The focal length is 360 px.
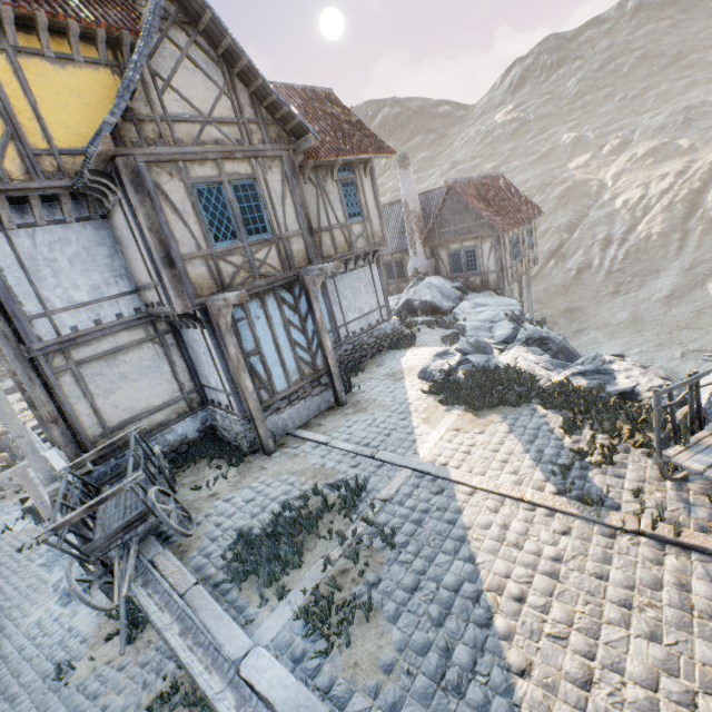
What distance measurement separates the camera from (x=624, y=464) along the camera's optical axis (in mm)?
5988

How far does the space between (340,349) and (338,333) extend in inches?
24.5

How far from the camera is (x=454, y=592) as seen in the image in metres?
4.67

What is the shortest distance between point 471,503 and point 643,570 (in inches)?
89.7

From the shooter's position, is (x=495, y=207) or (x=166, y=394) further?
(x=495, y=207)

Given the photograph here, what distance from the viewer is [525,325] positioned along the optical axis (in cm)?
1276

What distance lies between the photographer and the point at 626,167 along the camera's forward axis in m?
49.3

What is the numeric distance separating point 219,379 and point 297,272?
11.4ft

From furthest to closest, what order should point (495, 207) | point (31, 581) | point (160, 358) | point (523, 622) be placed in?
1. point (495, 207)
2. point (31, 581)
3. point (160, 358)
4. point (523, 622)

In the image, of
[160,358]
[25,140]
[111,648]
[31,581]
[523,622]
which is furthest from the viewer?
[31,581]

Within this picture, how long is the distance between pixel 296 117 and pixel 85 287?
6395 millimetres

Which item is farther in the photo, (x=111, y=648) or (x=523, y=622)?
(x=111, y=648)

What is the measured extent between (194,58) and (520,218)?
17.6 meters

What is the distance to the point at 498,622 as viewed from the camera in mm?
4211

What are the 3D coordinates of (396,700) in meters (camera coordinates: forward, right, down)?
(3.75, 0.43, 3.63)

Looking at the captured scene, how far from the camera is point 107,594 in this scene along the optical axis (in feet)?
20.8

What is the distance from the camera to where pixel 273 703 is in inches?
153

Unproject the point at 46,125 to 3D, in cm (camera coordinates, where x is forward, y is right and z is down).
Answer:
(718, -625, -466)

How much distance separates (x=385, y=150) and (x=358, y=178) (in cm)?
145

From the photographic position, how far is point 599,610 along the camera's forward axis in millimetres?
4082

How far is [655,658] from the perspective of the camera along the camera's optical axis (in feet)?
11.7

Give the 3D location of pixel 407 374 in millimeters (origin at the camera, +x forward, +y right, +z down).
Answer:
(11695, 1699, 603)

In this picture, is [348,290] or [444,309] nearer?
[348,290]
